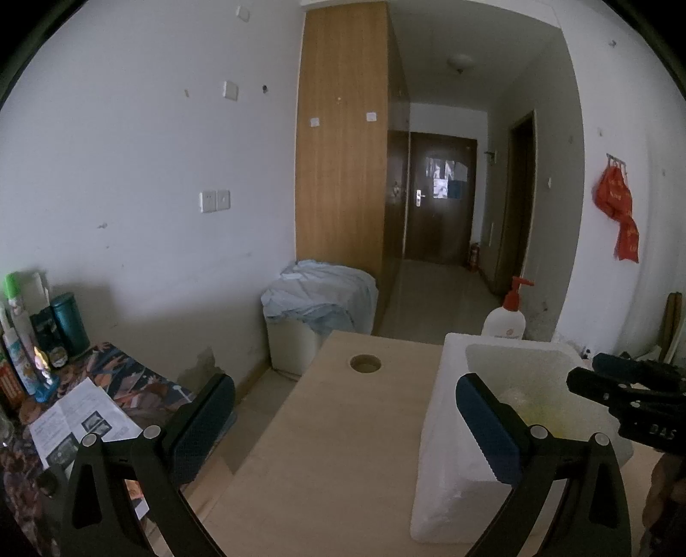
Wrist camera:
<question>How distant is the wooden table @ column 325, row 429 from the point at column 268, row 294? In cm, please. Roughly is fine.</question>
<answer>115 cm.</answer>
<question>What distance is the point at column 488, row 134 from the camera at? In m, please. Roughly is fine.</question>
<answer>2.88 m.</answer>
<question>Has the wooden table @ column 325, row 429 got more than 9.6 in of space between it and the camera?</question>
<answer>Yes.</answer>
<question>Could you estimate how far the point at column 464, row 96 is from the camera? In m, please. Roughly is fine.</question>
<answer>2.44 m.</answer>
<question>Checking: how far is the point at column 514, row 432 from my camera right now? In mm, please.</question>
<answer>65 mm.</answer>
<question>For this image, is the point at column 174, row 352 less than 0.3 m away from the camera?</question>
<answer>No.</answer>
